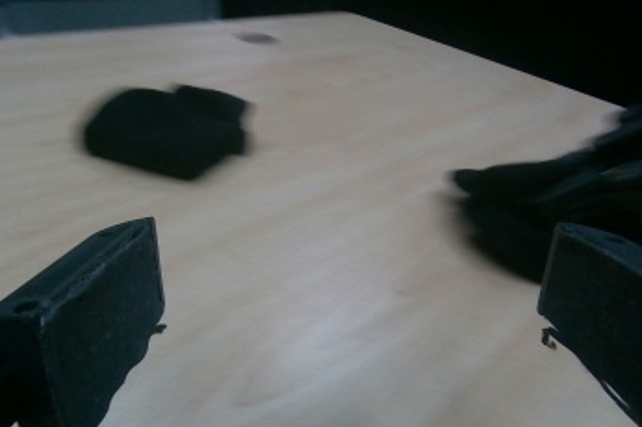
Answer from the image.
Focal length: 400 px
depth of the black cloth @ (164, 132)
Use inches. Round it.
Estimated at 10 in.
